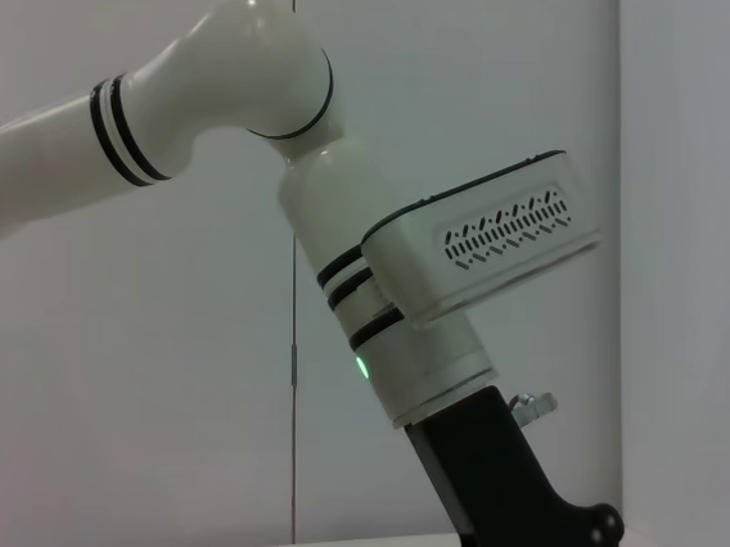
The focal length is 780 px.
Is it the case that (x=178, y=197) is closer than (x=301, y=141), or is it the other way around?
(x=301, y=141)

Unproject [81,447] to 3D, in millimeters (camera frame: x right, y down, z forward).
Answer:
(-280, 173, 776)

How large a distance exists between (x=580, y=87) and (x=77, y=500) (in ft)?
2.23

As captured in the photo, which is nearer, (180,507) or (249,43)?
(249,43)

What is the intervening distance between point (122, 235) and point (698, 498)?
62.0 centimetres

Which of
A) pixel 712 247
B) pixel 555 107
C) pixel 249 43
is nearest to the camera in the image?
pixel 249 43

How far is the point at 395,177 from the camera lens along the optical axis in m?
0.82

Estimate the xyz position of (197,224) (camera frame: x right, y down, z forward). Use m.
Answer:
(-0.169, -0.050, 0.789)

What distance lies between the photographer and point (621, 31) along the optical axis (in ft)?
2.83

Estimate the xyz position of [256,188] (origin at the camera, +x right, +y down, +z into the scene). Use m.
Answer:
(-0.111, -0.088, 0.799)

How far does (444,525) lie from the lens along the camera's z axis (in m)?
0.85

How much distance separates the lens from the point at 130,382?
2.570 feet

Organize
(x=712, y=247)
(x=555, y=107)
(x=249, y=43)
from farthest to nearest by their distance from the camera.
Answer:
(x=555, y=107), (x=712, y=247), (x=249, y=43)

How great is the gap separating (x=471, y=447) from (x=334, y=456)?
1.522 ft

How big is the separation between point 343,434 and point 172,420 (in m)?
0.18

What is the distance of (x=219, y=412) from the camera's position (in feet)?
2.63

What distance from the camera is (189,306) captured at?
0.79 meters

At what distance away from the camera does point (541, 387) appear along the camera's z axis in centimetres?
87.1

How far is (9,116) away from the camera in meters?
0.75

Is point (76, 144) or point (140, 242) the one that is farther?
point (140, 242)

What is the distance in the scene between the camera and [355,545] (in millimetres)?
794

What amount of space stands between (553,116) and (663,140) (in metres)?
0.12

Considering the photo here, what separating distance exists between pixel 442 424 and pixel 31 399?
52.8 centimetres
